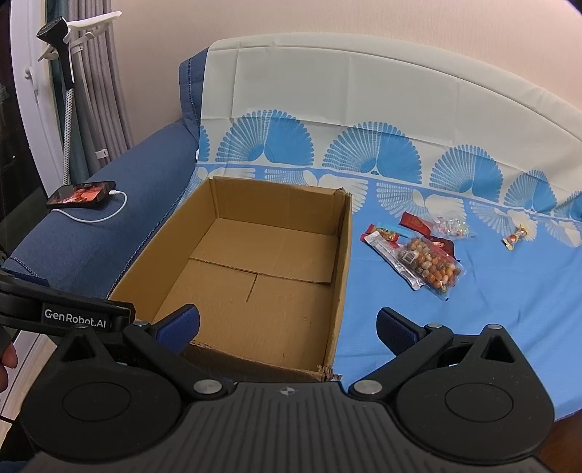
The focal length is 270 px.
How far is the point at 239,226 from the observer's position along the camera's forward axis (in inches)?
22.47

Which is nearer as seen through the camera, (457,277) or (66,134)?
(457,277)

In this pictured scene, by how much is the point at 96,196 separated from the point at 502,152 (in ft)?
3.433

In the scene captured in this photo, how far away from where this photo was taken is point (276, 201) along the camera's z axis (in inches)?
20.75

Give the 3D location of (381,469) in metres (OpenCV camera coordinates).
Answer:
(0.016, 0.038, 0.032)

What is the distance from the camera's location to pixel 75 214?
386 millimetres

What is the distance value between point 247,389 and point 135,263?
1.215 ft

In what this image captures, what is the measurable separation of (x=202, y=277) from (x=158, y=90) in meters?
0.870

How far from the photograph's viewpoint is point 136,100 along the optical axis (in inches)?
35.63

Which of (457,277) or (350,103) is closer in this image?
(457,277)

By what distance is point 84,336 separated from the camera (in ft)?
0.233

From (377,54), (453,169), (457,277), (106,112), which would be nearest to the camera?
(457,277)

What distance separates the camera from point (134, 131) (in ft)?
3.296

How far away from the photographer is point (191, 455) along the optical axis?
0.114 feet

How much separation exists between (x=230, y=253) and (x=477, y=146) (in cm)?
73.8

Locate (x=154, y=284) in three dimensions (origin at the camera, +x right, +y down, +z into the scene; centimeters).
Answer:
(-21.5, 6.5, 39.7)

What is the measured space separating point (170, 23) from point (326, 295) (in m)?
1.052

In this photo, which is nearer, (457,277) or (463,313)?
(463,313)

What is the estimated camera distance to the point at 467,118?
0.596m

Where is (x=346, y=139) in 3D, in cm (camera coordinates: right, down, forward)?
(15.3, -27.9, 68.0)

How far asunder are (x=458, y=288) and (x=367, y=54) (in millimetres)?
620

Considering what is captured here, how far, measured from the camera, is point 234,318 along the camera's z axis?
402 mm

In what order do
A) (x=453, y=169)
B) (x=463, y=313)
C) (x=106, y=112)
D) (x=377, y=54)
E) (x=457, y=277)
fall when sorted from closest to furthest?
(x=463, y=313), (x=457, y=277), (x=377, y=54), (x=453, y=169), (x=106, y=112)
